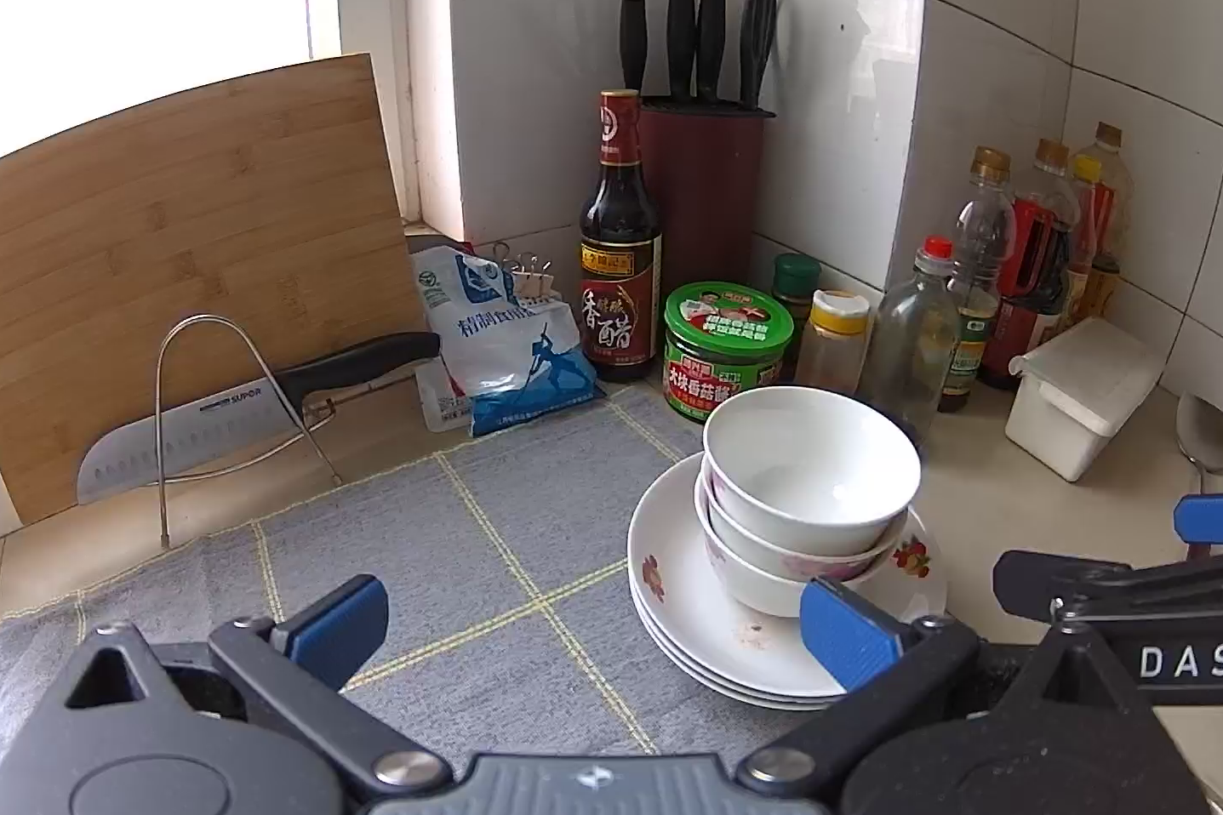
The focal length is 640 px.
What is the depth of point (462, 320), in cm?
46.1
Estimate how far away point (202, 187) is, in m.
0.337
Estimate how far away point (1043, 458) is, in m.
0.440
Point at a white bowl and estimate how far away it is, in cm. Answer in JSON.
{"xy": [812, 471], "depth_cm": 31.7}
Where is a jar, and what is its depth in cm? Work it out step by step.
Position in the image: (727, 341)
Endpoints: (665, 351), (783, 352)
Apparent size = sqrt((783 - 665)^2 + (352 - 351)^2) = 118 px
Real size: about 8.8 cm
Distance = focal length * real size / apparent size = 640 * 8.8 / 118 = 47.7 cm
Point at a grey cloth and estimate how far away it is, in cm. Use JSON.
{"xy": [495, 541], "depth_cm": 38.3}
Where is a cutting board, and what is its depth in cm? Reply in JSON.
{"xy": [244, 199], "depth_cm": 35.8}
